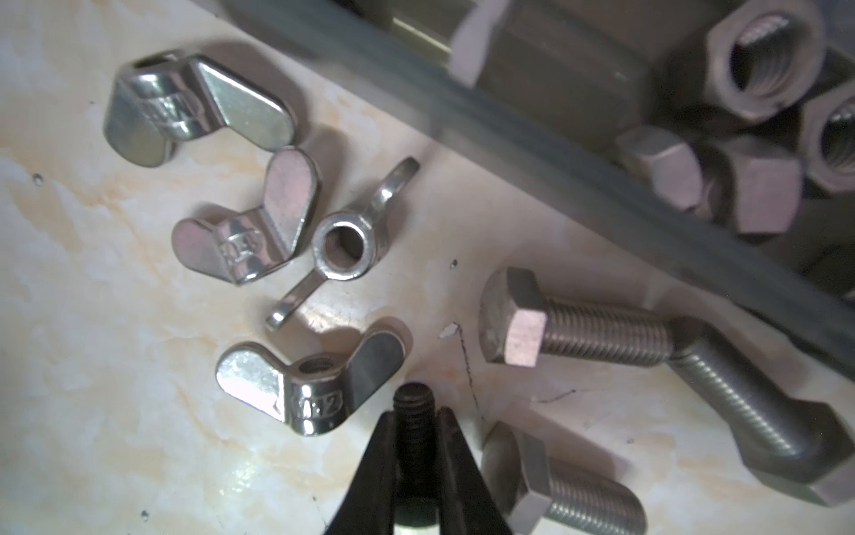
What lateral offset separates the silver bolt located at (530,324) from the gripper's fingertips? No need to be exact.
Right: 26 mm.
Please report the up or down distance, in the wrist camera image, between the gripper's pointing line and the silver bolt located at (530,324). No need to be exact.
Up: 42 mm.
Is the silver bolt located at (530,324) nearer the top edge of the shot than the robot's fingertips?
Yes.
